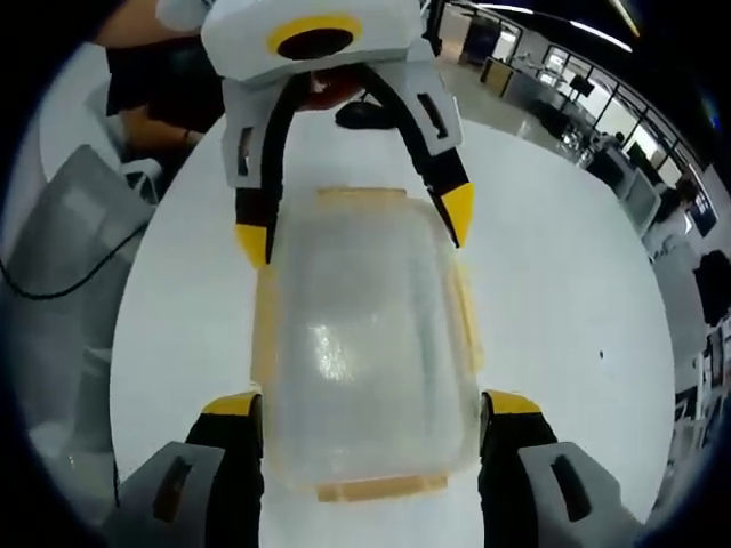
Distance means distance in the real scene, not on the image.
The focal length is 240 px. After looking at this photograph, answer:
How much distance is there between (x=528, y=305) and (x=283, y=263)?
0.813 feet

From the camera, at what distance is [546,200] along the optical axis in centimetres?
32.1

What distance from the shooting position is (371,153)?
0.969 feet

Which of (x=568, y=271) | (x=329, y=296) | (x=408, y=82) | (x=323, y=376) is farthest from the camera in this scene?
(x=568, y=271)

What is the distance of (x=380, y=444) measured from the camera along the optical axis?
0.124 metres

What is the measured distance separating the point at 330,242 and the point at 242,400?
144 millimetres

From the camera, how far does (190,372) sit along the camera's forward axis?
0.494ft

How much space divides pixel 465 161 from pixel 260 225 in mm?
324

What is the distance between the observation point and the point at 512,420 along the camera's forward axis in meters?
0.071

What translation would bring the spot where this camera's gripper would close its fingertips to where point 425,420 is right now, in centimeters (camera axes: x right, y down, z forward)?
(2.4, 3.2, 0.3)

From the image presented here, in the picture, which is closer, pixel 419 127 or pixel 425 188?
pixel 419 127

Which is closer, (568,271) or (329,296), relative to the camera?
(329,296)

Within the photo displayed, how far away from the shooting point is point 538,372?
186 mm

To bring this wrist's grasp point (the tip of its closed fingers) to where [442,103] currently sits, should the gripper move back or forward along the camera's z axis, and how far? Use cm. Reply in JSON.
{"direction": "back", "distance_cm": 3.4}

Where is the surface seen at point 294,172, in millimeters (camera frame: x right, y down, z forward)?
(-90, -131, 262)

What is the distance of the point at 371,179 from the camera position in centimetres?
26.9

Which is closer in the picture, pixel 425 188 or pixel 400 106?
pixel 400 106

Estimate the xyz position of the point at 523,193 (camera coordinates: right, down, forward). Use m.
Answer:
(0.249, -0.141, 0.313)

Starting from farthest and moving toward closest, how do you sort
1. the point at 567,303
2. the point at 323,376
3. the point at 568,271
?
the point at 568,271, the point at 567,303, the point at 323,376

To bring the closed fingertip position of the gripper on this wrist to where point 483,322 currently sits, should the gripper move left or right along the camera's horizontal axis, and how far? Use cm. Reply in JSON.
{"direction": "right", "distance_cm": 9.5}

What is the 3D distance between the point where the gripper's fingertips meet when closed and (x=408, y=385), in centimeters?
2.2

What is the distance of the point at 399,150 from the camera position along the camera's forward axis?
30.8 centimetres

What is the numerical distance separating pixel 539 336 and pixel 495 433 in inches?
7.54

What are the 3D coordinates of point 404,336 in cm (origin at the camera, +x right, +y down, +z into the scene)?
(2.5, 3.8, 16.5)

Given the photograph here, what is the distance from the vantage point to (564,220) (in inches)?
12.05

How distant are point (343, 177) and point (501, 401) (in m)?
0.267

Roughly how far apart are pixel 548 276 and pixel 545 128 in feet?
15.017
